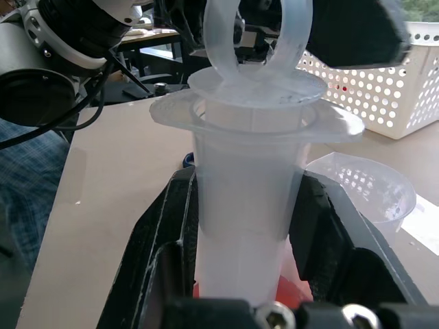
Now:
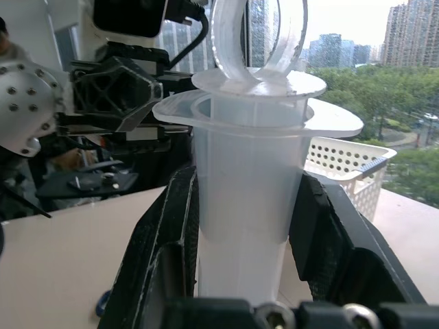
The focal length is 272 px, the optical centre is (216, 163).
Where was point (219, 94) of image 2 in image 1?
moved
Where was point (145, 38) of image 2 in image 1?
out of view
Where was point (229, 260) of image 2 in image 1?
moved
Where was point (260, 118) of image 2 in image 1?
moved
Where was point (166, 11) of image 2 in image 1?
out of view
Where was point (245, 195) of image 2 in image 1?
moved
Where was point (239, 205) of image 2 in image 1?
moved
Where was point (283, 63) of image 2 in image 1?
moved
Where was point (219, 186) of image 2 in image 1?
moved
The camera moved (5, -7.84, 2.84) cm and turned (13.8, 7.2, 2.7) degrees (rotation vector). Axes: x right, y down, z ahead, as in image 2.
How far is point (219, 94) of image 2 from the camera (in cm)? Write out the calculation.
Match in image 1: it moved, so can't triangulate
Depth ≈ 7.3 cm
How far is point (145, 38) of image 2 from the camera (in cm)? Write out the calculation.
Match in image 1: out of view, so can't triangulate
Depth ≈ 17.4 cm
